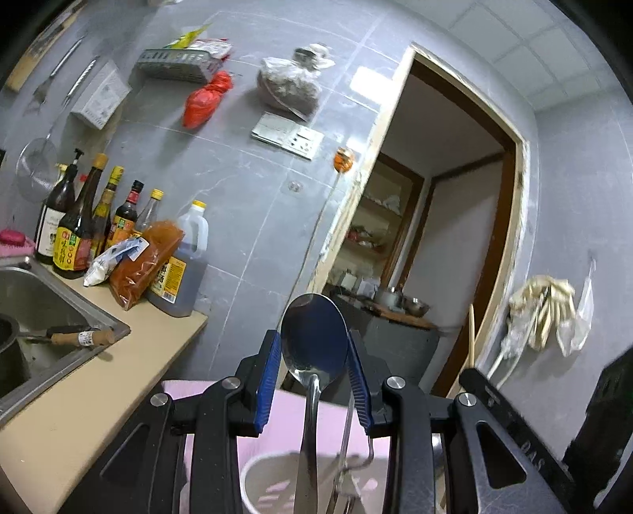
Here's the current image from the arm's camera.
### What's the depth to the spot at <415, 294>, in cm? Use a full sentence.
Measured from the camera, the spot at <415, 294> is 161.8 cm away.

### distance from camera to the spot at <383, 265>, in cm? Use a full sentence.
The spot at <383, 265> lies at roughly 201.3 cm from the camera.

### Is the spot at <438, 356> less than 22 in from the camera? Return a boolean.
False

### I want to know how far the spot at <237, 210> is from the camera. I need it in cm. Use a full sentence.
The spot at <237, 210> appears at a camera distance of 56.0 cm.

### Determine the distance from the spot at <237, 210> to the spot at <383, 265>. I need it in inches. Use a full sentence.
Taking depth into account, the spot at <237, 210> and the spot at <383, 265> are 65.0 in apart.

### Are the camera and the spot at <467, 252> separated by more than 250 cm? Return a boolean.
False

